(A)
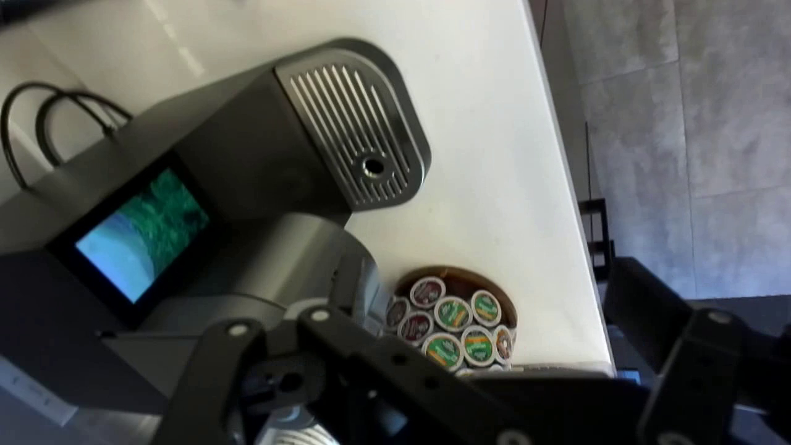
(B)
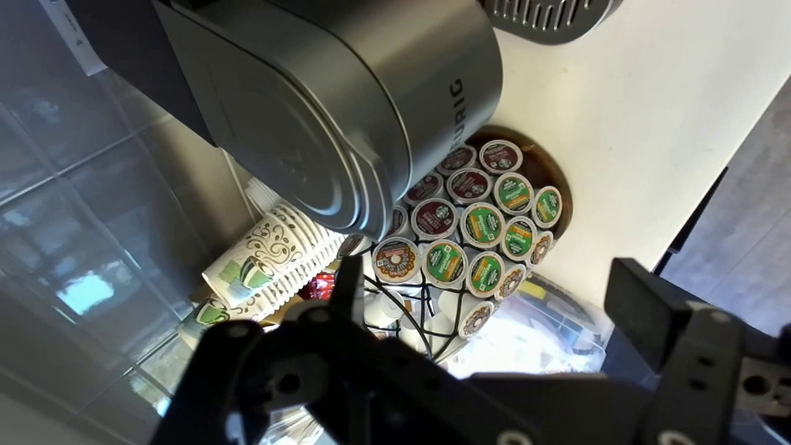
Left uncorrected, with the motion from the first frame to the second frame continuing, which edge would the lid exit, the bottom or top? top
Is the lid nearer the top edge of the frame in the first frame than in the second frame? no
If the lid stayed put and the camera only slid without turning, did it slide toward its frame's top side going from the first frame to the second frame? no
